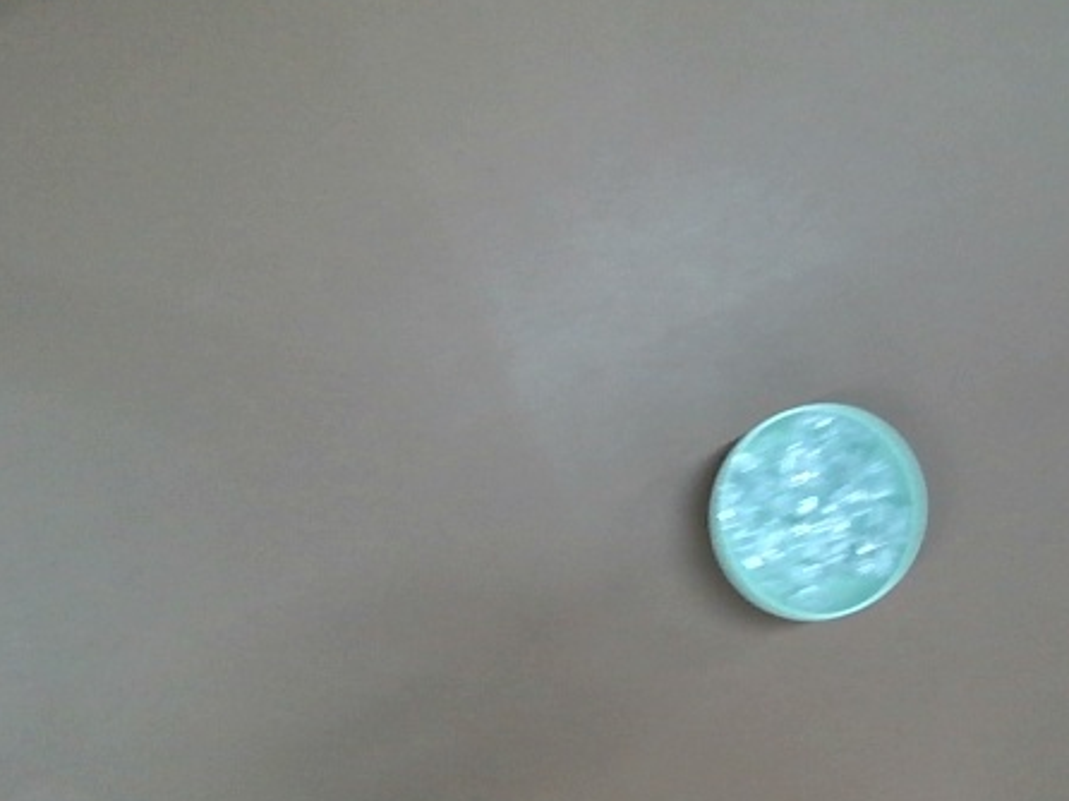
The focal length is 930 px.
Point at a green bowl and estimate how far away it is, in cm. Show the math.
Pixel: (818, 507)
Edge pixels: (710, 512), (926, 512)
Size in pixels = 926 - 710 = 216 px
Actual size ≈ 13.8 cm
Depth = focal length × actual size / size in pixels = 930 × 13.8 / 216 = 59.4 cm
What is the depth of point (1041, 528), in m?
0.658
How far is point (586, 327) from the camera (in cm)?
60.6
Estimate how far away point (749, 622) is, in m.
0.635
